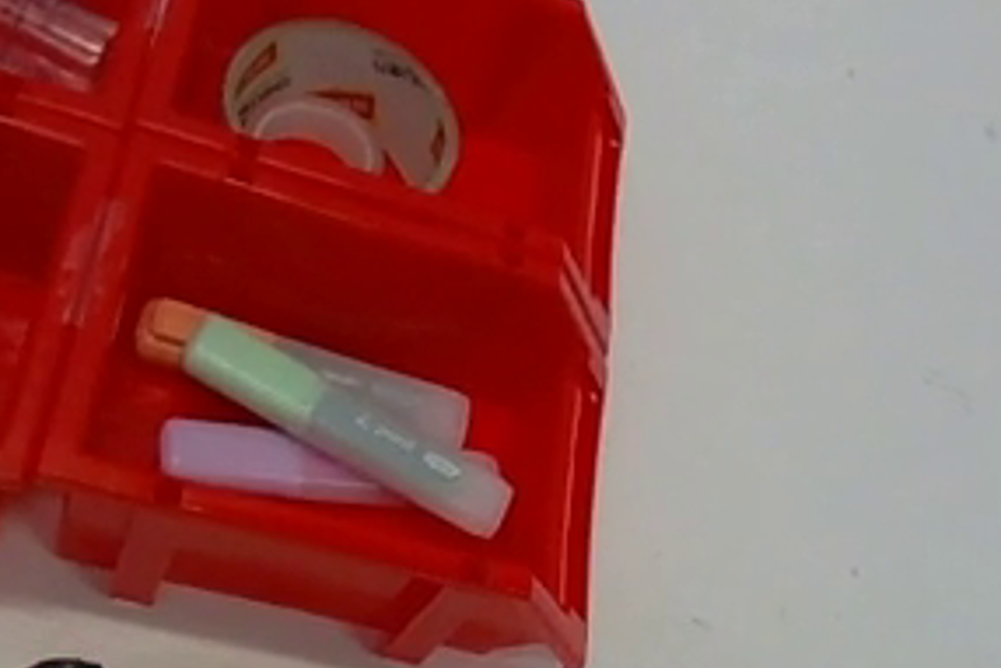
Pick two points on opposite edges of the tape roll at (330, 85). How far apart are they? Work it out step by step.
Actual size ≈ 8.1 cm
Edge pixels: (235, 59), (455, 128)
Apparent size = √((455 - 235)² + (128 - 59)²) = 231 px
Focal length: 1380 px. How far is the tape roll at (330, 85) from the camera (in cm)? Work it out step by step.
Distance from the camera = focal length · actual size / apparent size = 1380 · 8.1 / 231 = 48.4 cm
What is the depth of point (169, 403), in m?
0.46
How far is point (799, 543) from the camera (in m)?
0.54
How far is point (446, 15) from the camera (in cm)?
50.1
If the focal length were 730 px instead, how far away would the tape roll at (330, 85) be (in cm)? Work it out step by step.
Distance from the camera = focal length · actual size / apparent size = 730 · 8.1 / 231 = 25.6 cm
